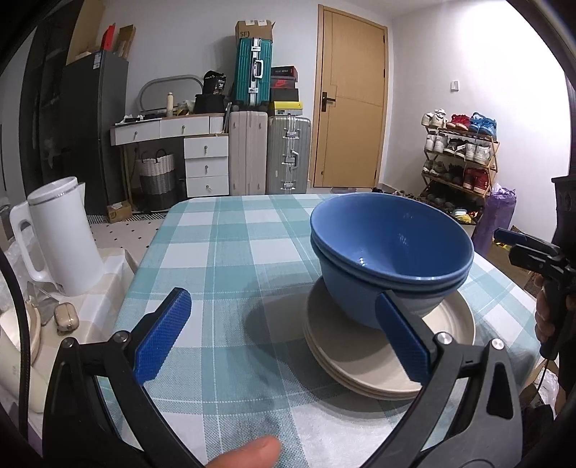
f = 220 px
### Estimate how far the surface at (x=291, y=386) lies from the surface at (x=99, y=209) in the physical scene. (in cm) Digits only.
241.1

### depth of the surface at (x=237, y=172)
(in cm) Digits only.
207.6

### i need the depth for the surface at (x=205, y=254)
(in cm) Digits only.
41.5

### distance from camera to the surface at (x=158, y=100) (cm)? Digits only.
193.8

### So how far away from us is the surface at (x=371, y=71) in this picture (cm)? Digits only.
251.8

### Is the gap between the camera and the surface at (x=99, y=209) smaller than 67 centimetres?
nope

